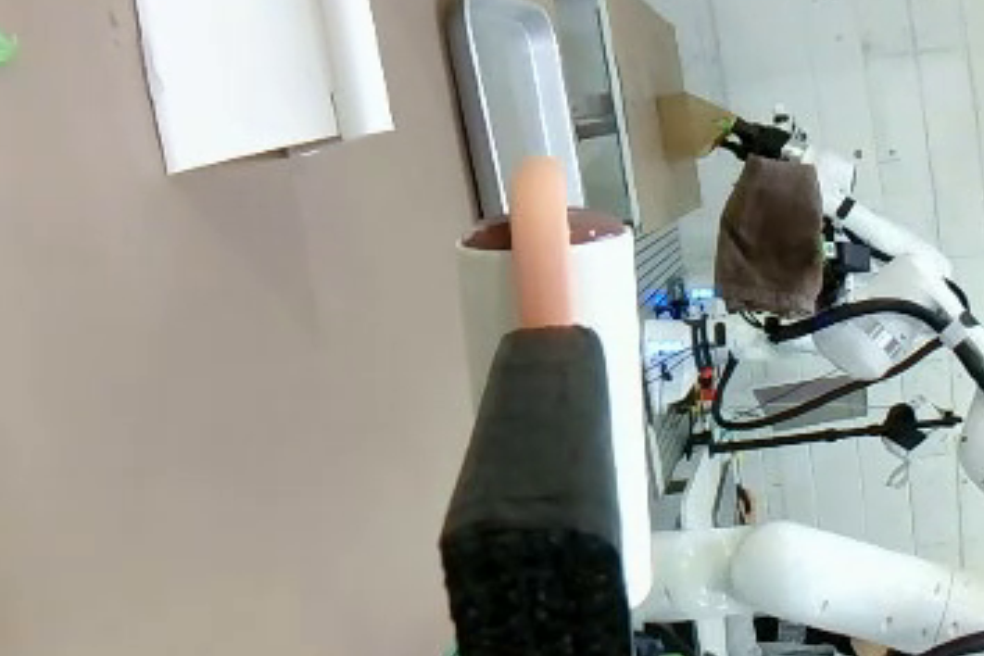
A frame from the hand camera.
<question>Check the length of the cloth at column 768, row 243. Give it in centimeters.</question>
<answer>About 16.0 centimeters</answer>
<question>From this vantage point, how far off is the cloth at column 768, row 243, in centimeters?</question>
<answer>About 100.1 centimeters</answer>
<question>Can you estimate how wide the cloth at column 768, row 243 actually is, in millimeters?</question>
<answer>About 107 millimeters</answer>
